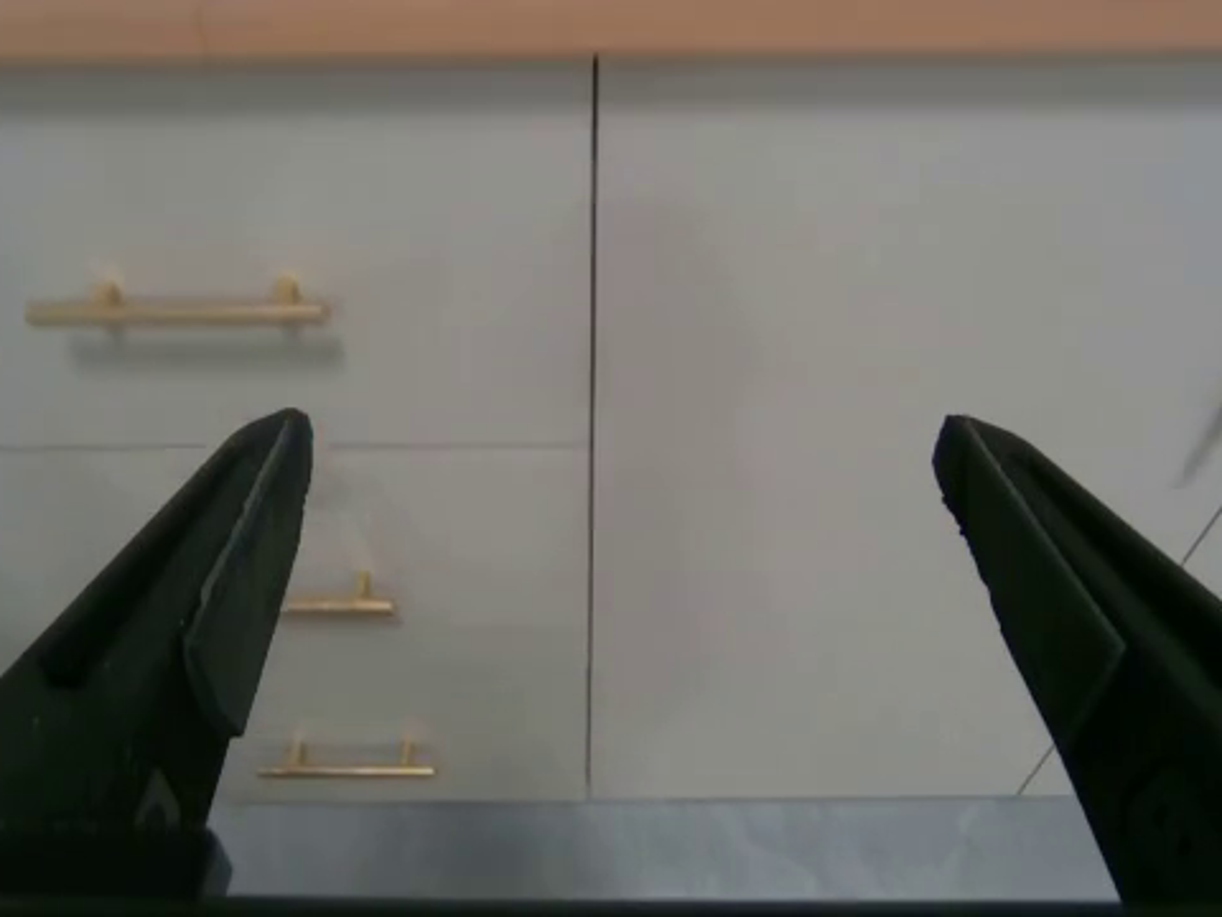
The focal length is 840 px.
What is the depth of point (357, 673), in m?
0.616
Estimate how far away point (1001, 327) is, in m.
0.398
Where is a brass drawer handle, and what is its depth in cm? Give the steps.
Pixel: (105, 309)
Edges: (29, 304), (301, 300)
Apparent size = √((301 − 29)² + (304 − 300)²) = 272 px
Real size ≈ 12.9 cm
Depth = focal length × real size / apparent size = 840 × 12.9 / 272 = 39.8 cm
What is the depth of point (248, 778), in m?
0.741
